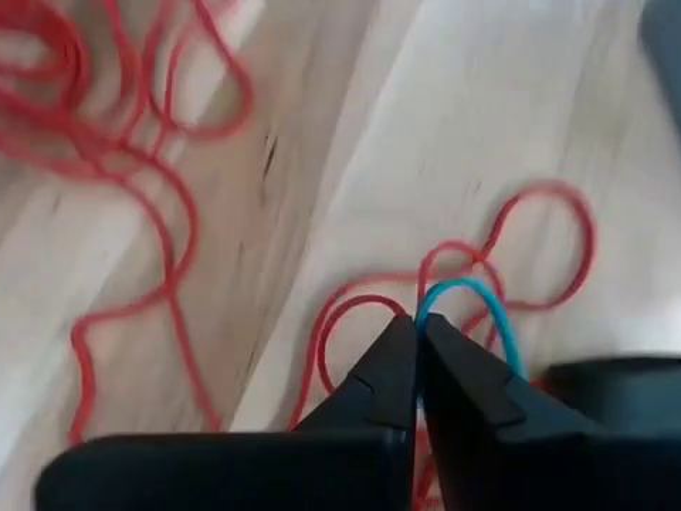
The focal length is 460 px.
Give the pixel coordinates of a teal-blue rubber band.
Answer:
(498,315)

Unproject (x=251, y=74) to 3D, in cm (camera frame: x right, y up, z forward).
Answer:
(-2.6, 5.4, 13.9)

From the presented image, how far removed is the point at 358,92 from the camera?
0.475 feet

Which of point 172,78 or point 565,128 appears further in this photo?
point 565,128

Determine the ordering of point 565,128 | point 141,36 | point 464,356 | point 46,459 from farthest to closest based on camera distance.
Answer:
point 565,128, point 141,36, point 46,459, point 464,356

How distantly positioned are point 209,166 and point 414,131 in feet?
0.21

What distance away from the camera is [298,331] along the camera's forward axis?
12.8cm

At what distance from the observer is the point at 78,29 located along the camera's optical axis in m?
0.13

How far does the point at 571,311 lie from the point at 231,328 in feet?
0.35

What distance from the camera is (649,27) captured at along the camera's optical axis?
166 millimetres

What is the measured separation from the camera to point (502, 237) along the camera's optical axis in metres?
0.14

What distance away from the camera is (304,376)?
0.13 metres

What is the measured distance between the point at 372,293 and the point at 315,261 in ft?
0.06

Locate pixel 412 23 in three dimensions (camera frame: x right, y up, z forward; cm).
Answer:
(2.4, 7.8, 15.3)

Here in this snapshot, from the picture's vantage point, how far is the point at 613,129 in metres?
0.16

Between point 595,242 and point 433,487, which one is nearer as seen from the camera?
point 433,487

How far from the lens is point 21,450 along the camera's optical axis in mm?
113

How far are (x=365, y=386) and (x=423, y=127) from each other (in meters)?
0.10
